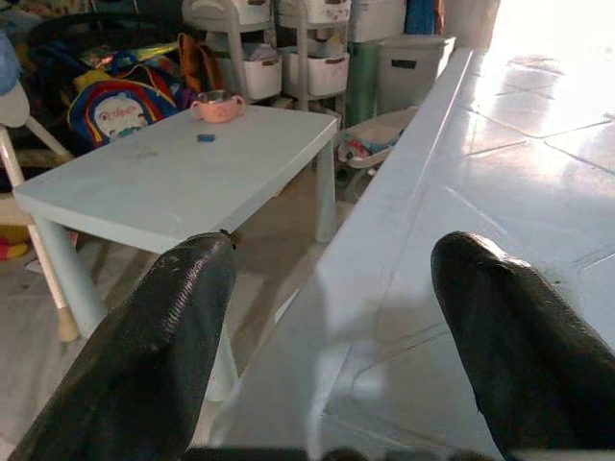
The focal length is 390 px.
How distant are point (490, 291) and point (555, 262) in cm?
13.1

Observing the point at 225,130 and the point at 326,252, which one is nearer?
the point at 326,252

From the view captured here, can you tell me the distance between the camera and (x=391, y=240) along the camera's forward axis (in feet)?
0.641

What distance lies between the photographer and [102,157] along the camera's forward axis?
90.7 centimetres

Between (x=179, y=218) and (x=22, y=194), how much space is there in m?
0.377

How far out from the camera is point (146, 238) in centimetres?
66.0

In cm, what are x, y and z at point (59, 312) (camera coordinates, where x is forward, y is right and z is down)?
(95.1, -61.0, 20.3)

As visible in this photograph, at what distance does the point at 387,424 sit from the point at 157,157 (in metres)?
0.892

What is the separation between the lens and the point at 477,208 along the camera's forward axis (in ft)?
0.749

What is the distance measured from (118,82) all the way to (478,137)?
1139mm

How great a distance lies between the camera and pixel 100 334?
6.3cm

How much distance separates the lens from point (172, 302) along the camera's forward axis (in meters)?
0.067

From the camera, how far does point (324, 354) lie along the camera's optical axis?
0.421ft

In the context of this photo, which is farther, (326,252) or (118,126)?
(118,126)

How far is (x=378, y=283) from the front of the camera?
6.54 inches

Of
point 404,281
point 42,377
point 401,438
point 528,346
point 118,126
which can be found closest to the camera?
point 528,346

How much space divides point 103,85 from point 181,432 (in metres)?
1.286

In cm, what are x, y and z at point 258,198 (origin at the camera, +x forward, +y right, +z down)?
(77.2, -10.0, -6.0)

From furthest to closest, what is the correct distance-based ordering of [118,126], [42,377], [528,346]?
[118,126] → [42,377] → [528,346]

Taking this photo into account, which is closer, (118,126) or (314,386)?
(314,386)

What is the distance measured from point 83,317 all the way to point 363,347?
0.974 meters

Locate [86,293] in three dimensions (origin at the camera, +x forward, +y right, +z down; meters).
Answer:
(0.896, -0.513, 0.147)

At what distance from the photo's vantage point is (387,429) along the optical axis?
4.43 inches
